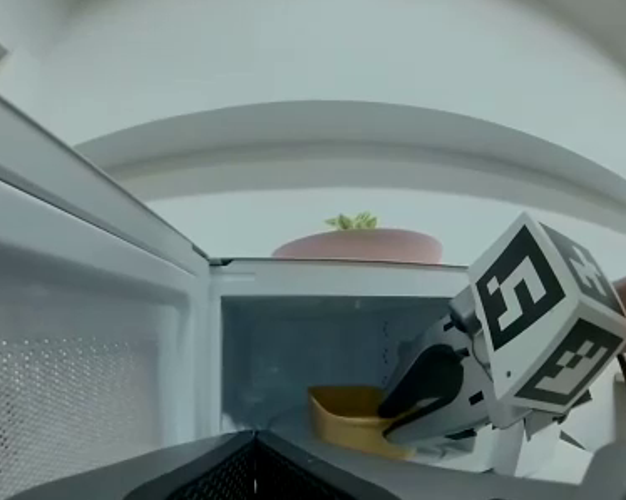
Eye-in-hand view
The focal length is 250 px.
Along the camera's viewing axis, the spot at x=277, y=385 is 444 mm out.
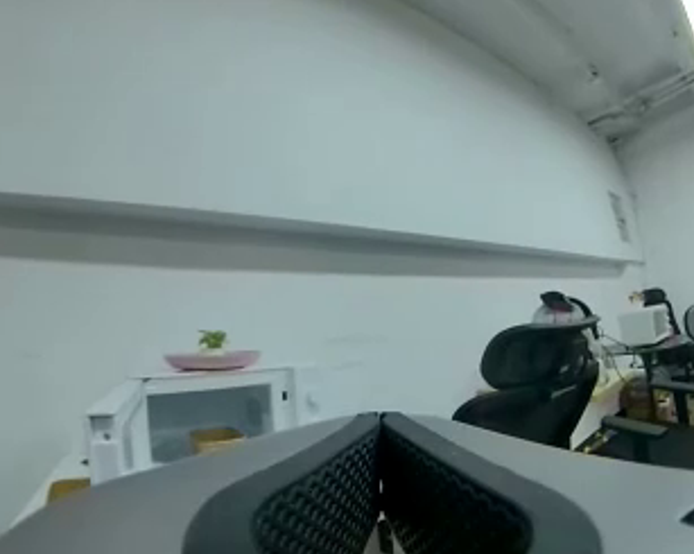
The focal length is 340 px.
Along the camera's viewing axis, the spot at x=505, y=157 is 1944 mm out.
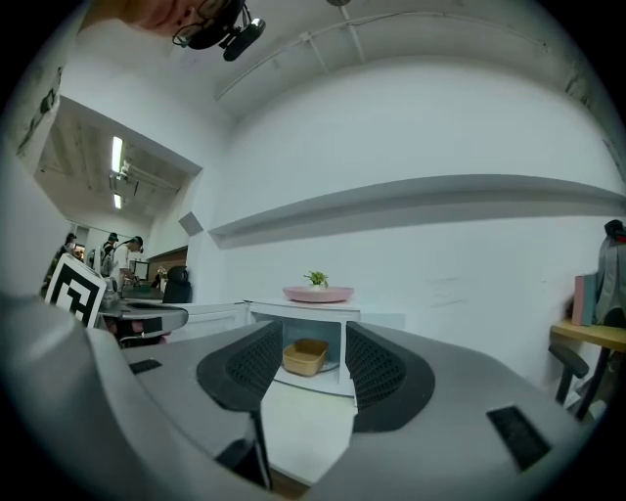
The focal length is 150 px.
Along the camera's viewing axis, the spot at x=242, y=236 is 1180 mm out.
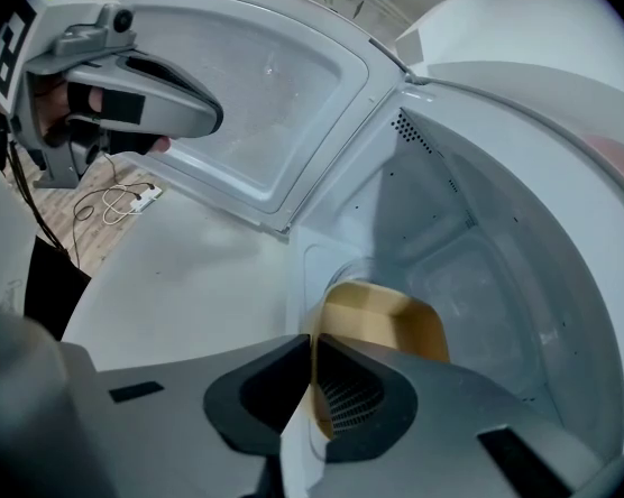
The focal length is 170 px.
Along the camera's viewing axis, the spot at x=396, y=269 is 324 mm out.
